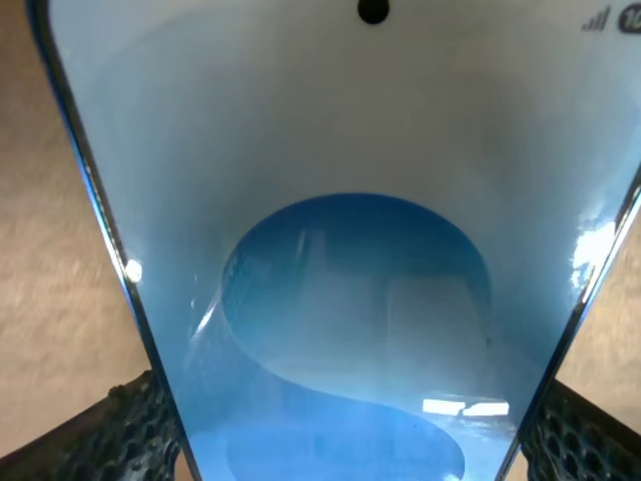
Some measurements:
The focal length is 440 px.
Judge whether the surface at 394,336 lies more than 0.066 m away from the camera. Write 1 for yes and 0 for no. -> 1
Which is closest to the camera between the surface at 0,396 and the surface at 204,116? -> the surface at 204,116
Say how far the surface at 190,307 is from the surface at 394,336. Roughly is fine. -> 0.04 m
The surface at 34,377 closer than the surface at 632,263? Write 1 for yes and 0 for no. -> 0
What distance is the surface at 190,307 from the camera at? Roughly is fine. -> 0.09 m
